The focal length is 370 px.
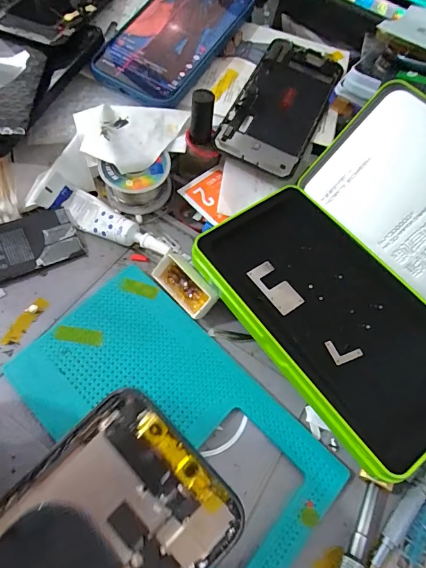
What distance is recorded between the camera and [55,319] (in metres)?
0.256

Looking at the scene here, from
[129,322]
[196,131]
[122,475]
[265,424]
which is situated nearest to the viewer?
[122,475]

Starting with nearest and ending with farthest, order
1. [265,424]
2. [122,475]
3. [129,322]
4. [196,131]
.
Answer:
1. [122,475]
2. [265,424]
3. [129,322]
4. [196,131]

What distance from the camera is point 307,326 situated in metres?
0.242

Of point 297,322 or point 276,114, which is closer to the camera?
point 297,322

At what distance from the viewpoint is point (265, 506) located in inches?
8.38

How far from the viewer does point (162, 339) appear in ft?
0.826

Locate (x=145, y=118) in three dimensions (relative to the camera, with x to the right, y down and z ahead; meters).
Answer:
(-0.055, -0.133, 0.299)

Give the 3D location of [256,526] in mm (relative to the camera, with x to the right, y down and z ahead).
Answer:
(25, 136, 207)

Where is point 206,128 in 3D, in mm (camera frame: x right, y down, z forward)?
(-5, -122, 291)

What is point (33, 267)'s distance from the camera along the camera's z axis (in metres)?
0.269

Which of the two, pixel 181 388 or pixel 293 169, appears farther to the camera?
pixel 293 169

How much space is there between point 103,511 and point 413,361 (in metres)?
0.195

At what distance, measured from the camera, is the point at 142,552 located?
0.467ft

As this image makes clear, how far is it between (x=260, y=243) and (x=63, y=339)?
0.150 metres

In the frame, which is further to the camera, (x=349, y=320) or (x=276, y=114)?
(x=276, y=114)

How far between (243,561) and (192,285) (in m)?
0.165

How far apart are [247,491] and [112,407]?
11.1 centimetres

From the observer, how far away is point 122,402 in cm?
15.7

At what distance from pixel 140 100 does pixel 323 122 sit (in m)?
0.156

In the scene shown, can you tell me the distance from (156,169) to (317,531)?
261 millimetres

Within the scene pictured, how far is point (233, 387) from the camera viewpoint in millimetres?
242

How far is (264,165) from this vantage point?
297mm
